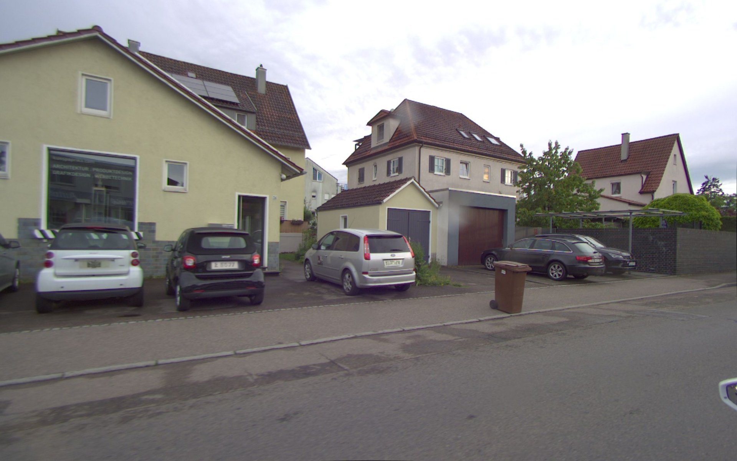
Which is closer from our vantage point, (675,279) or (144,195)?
(144,195)

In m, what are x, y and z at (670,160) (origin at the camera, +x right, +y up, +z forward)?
(27.01, 6.36, 34.15)

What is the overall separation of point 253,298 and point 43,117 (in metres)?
7.53

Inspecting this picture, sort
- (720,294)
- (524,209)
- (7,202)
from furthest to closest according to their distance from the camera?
(524,209) → (720,294) → (7,202)

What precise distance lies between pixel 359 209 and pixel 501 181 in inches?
702

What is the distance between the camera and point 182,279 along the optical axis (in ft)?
23.1

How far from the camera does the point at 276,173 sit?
42.5 feet

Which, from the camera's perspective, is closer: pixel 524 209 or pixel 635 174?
pixel 524 209

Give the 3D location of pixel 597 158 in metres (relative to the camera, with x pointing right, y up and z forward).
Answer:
(22.92, 7.31, 38.38)

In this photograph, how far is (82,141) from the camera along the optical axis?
10.1 metres

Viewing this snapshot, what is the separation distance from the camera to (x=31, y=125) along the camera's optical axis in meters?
9.59

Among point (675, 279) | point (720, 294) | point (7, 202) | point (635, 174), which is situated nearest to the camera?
point (7, 202)

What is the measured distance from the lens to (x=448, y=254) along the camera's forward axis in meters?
16.5

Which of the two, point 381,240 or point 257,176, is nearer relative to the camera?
point 381,240

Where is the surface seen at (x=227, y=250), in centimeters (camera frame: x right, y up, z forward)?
(-286, -32, 749)

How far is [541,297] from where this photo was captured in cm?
988

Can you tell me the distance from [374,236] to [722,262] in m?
20.3

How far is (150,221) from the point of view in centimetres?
1099

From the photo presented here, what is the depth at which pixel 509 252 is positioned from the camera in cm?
1477

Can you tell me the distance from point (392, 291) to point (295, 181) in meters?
16.8

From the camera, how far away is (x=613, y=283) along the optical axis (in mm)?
12542

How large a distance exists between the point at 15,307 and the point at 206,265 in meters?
3.36

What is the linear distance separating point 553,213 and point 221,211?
2022 cm
